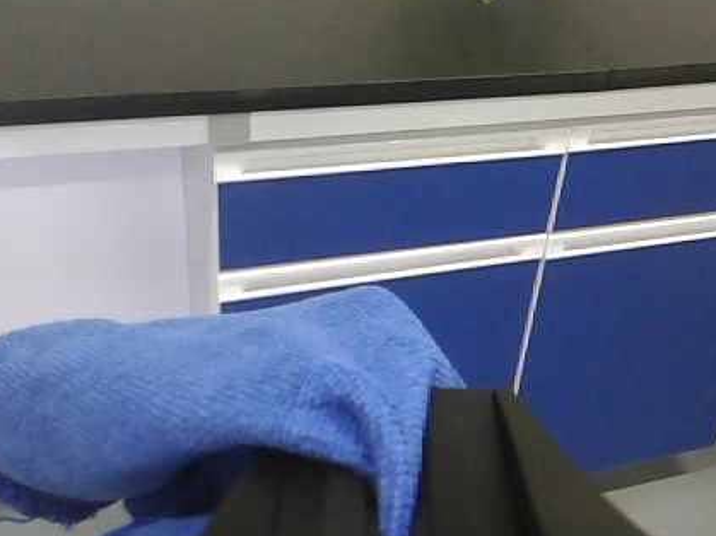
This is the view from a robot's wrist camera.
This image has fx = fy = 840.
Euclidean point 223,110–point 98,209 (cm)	50.9
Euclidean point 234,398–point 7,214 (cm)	120.4
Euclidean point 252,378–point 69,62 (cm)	78.5
